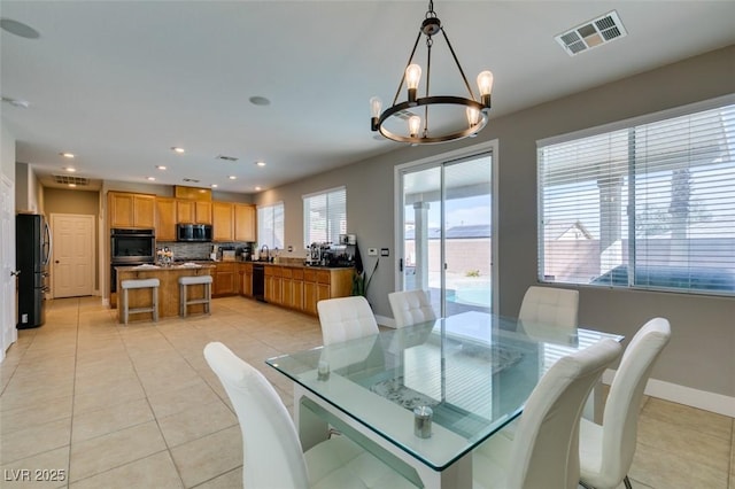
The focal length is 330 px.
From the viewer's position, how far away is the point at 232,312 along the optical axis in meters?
6.26

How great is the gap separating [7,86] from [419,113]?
3.95 meters

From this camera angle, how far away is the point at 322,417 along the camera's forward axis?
1.49 meters

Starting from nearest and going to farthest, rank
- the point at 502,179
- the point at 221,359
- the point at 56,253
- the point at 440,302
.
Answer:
the point at 221,359 → the point at 502,179 → the point at 440,302 → the point at 56,253

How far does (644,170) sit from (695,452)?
2186 millimetres

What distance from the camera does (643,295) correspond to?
2.88 metres

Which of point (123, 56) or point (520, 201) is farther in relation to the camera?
point (520, 201)

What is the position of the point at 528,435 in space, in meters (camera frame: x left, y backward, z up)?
(-0.47, -0.95, -0.56)

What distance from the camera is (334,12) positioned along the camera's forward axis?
2.07 metres

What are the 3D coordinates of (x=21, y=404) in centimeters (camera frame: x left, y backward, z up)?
(280, -263, -129)

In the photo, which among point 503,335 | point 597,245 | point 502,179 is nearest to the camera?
point 503,335

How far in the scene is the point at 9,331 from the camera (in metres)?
4.11

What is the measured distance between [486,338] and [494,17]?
2153mm

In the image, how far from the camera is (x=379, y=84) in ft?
9.86

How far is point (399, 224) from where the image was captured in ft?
16.4

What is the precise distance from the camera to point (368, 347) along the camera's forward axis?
2.12m

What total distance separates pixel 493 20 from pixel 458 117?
167 cm

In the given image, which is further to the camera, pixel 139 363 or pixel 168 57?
pixel 139 363

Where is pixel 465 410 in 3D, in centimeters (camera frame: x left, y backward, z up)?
(-40, -133, -68)

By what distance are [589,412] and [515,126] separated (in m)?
2.91

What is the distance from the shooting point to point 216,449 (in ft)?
6.88

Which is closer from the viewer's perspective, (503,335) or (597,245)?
(503,335)

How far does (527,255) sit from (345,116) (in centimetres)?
257
